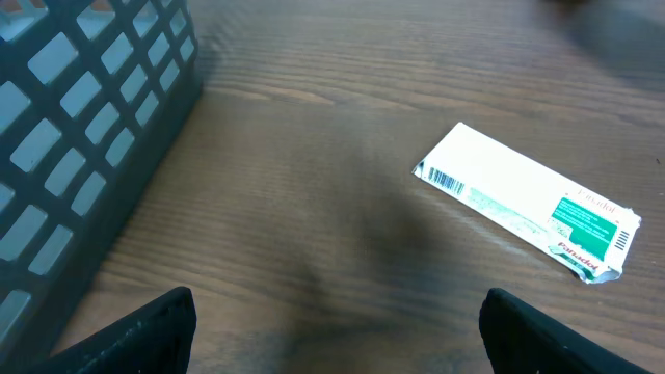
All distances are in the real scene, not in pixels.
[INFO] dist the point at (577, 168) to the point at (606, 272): 91 mm
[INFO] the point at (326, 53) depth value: 336 mm
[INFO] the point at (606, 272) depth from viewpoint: 191 mm
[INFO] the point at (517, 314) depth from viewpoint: 77 mm
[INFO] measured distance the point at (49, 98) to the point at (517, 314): 210 mm
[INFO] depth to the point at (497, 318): 86 mm
